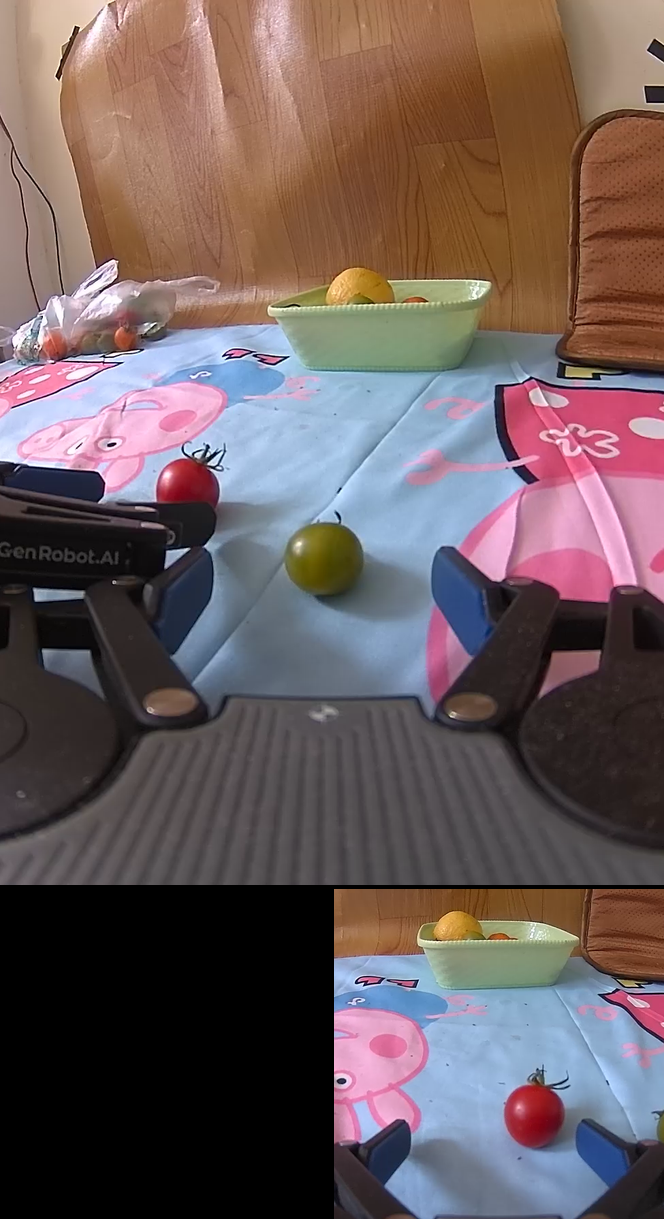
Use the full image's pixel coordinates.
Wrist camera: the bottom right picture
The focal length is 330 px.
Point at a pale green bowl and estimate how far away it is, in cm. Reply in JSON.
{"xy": [499, 961], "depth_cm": 31.4}
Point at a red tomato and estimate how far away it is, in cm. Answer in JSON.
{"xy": [534, 1116], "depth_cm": 14.7}
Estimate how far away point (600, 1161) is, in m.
0.120
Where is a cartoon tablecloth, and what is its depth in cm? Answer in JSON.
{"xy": [490, 1036], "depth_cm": 25.0}
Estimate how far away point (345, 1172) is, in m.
0.077
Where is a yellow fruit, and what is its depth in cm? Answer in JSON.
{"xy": [456, 926], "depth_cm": 37.1}
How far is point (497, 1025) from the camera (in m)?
0.265
